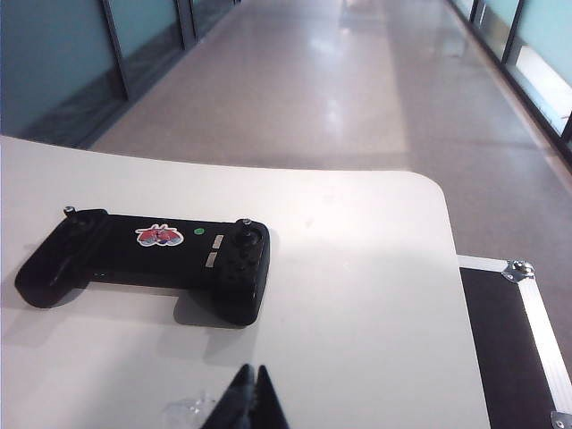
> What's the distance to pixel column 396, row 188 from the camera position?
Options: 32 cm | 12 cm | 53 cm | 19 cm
53 cm
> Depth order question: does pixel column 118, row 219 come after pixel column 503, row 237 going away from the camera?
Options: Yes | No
No
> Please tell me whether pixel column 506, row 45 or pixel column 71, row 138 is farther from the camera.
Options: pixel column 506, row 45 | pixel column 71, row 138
pixel column 506, row 45
